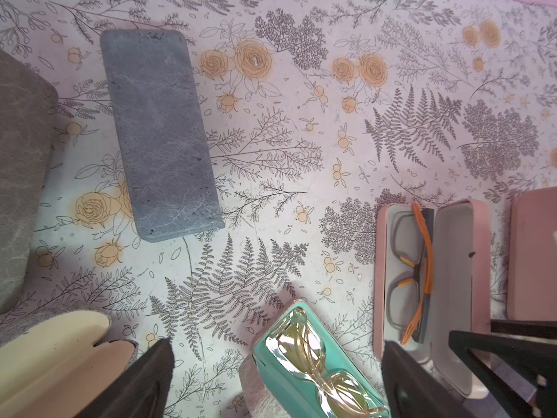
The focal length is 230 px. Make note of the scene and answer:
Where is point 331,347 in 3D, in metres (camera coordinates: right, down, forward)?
(0.055, 0.134, 0.237)

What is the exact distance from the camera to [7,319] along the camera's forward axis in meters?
0.186

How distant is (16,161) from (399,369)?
0.254 m

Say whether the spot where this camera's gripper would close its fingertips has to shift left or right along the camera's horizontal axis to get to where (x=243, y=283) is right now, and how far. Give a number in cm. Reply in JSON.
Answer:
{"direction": "left", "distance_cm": 3.6}

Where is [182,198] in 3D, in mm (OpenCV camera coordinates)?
(-78, -8, 194)

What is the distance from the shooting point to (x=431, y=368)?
26.3cm

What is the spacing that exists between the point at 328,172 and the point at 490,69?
0.297 metres

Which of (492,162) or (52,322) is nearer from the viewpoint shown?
(52,322)

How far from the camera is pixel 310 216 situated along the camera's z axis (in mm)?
252

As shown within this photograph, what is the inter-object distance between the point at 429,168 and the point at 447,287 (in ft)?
0.463

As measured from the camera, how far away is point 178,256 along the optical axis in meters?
0.220

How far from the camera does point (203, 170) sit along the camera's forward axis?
0.201 m

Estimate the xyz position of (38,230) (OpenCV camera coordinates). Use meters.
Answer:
(-0.200, 0.017, 0.199)

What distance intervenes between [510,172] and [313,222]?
305 millimetres

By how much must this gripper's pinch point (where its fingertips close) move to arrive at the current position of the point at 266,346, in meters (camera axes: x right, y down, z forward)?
(-0.014, 0.071, 0.128)

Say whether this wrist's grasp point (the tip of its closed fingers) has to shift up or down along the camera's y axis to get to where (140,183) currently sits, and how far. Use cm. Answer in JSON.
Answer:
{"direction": "up", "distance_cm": 7.2}

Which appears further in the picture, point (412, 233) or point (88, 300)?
point (412, 233)

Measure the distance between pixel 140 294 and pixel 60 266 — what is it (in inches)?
2.61

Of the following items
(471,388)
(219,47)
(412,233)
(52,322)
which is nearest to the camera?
(52,322)

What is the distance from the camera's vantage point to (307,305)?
23.1 centimetres

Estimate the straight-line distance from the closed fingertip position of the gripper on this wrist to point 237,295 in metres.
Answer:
0.143

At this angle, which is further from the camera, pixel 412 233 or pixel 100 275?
pixel 412 233

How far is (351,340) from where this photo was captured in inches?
9.80

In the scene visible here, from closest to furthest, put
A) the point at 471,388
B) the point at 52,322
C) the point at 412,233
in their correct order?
the point at 52,322 < the point at 471,388 < the point at 412,233

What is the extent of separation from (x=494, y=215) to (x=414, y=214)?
146 millimetres

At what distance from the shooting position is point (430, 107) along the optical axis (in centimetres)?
30.1

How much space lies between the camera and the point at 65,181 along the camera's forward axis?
207mm
